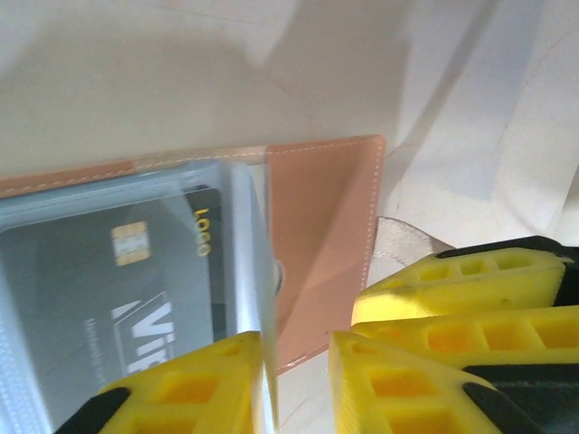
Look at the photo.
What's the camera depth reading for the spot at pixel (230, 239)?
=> Around 115 mm.
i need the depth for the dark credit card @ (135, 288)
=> Roughly 97 mm from the viewpoint.
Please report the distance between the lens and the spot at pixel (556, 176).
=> 425 mm, roughly.
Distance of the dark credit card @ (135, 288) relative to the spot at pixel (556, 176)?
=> Estimated: 495 mm.
